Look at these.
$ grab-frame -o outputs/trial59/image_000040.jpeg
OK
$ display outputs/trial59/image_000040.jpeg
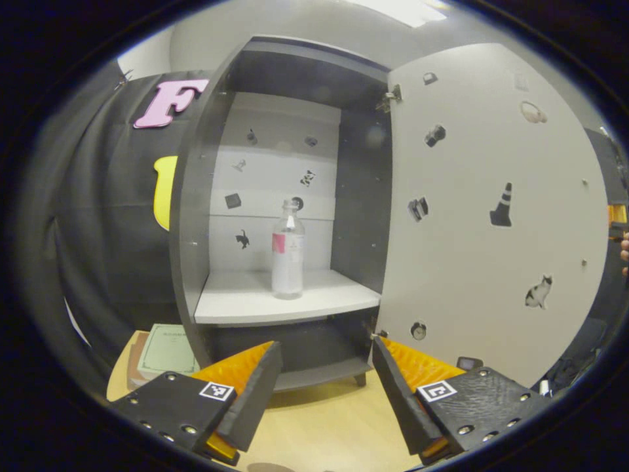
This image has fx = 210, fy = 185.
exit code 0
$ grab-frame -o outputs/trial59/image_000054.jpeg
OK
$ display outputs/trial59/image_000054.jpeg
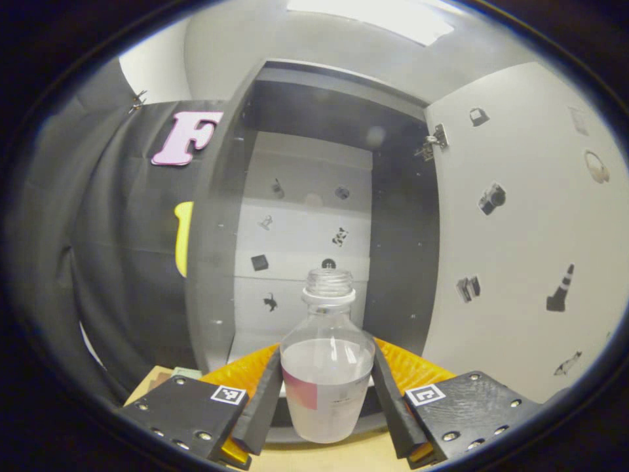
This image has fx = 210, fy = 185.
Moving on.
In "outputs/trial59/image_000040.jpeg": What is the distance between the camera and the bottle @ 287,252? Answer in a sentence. The picture puts the bottle @ 287,252 at a depth of 38.9 centimetres.
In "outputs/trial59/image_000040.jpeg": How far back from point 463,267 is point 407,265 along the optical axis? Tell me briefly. The range offset of point 407,265 beyond point 463,267 is 10.6 centimetres.
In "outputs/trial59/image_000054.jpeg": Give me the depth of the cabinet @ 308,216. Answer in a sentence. By my estimate, the cabinet @ 308,216 is 56.3 centimetres from the camera.
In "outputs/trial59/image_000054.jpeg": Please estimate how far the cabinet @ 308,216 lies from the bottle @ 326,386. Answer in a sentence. The 3D distance between the cabinet @ 308,216 and the bottle @ 326,386 comes to 49.9 centimetres.
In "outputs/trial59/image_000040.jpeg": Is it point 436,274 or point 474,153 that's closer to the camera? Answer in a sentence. In the comparison between point 436,274 and point 474,153, the closer to the camera is point 474,153.
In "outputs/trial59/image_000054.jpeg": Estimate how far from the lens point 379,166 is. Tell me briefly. The depth at point 379,166 is 57.3 centimetres.
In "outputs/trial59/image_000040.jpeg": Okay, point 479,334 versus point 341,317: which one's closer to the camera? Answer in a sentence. Comparing point 479,334 with point 341,317, the nearer to the camera is point 479,334.
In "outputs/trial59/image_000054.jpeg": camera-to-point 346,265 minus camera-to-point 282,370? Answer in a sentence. Subtracting the depth of point 282,370 from that of point 346,265 gives 46.2 centimetres.
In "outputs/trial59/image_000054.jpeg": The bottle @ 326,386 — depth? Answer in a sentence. The bottle @ 326,386 has a depth from the camera of 8.9 centimetres.
